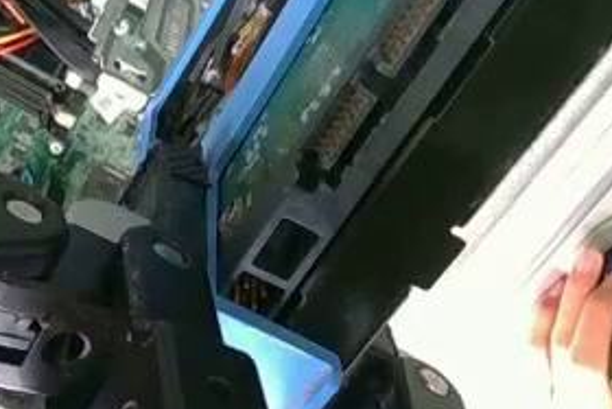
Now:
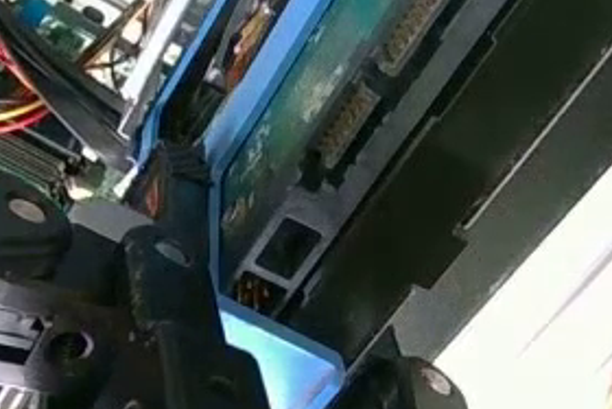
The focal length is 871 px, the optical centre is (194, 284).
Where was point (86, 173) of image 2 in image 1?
[70, 101]
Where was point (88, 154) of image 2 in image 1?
[71, 80]
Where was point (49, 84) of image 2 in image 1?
[37, 14]
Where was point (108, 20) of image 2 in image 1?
out of view
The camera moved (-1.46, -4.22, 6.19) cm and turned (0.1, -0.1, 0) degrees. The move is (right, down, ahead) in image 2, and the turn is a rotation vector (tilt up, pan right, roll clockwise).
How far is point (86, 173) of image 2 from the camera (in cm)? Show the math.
Match in image 1: (70, 101)
Lens distortion: small
Without the rotation = (70, 101) rotated by (-0.1, 0.1, 0) degrees = (72, 103)
Disparity in y = 103 - 173 = -70 px
Pixels from centre = 103 - 284 = -181 px
Depth = (focal length × move down - pixels from centre × move ahead) / disparity = (871 × (-4.22) - (-181) × 6.19) / (-70) = (-3675.62 - (-1120.39)) / (-70) = -2555.23 / (-70) = 36.5 cm
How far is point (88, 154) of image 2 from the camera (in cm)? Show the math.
Match in image 1: (71, 80)
Lens distortion: small
Without the rotation = (71, 80) rotated by (-0.1, 0.1, 0) degrees = (73, 82)
Disparity in y = 82 - 154 = -72 px
Pixels from centre = 82 - 284 = -202 px
Depth = (focal length × move down - pixels from centre × move ahead) / disparity = (871 × (-4.22) - (-202) × 6.19) / (-72) = (-3675.62 - (-1250.38)) / (-72) = -2425.24 / (-72) = 33.7 cm
